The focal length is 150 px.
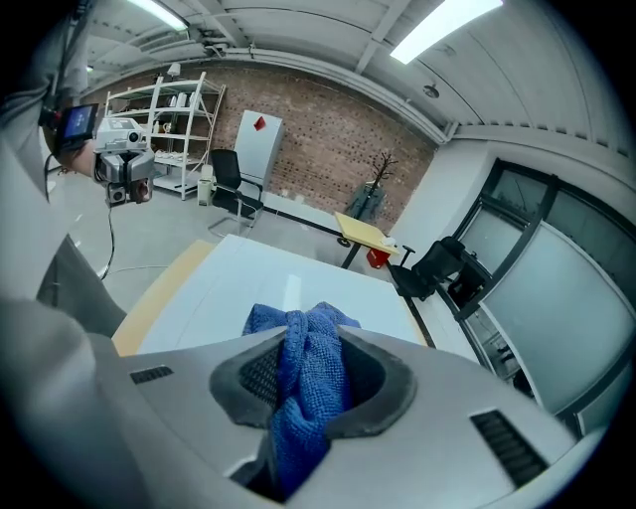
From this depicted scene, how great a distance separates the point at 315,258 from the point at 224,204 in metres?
1.387

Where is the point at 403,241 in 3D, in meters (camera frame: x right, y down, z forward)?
(1.711, -0.232, 2.627)

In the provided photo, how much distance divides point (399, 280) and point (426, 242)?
1.041m

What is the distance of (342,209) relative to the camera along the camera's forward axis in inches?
113.62

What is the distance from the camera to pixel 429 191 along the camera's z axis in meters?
2.218

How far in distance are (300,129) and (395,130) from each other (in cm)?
164.3

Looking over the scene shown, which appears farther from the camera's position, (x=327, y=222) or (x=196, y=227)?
(x=327, y=222)

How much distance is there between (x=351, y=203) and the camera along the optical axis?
2709 mm

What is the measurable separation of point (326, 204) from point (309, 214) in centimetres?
38.5

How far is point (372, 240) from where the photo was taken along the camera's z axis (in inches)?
54.15

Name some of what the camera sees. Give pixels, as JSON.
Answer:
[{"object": "white microwave", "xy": [120, 135]}, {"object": "blue cloth", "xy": [308, 393]}]

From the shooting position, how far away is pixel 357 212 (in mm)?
2676

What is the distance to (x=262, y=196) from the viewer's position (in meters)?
2.450

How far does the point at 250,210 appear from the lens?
167.0 centimetres

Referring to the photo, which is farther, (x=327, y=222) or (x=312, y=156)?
(x=327, y=222)

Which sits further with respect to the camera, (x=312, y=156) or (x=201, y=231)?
(x=312, y=156)

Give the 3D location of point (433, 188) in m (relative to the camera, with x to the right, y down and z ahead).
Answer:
(2.109, -1.148, 2.131)

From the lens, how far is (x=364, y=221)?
276.4cm
